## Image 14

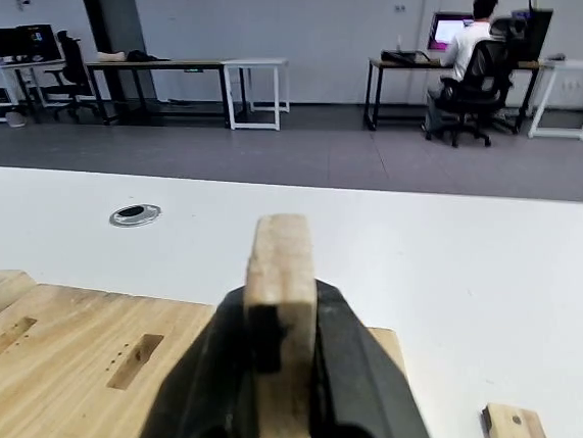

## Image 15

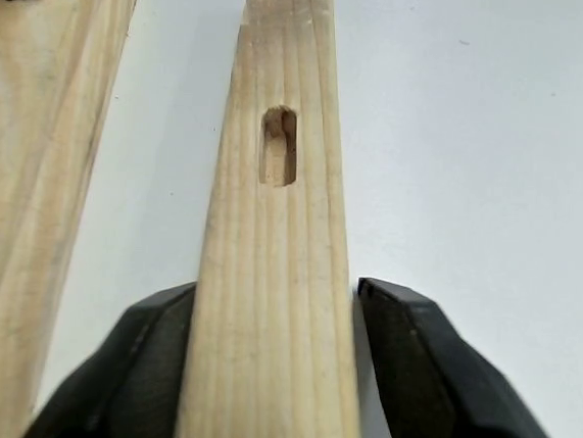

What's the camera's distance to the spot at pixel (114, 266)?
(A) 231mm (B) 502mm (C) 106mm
C

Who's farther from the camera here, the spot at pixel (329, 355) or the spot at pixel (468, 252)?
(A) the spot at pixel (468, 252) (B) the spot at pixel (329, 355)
A

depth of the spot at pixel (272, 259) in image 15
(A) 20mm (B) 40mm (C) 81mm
C

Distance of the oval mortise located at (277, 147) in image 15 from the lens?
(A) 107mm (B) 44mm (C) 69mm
A

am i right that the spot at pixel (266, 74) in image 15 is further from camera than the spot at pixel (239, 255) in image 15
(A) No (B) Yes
B

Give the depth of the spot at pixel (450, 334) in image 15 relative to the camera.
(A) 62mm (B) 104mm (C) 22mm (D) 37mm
A

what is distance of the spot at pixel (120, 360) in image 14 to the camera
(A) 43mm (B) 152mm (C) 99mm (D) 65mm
B

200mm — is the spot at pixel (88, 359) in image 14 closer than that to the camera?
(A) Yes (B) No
A

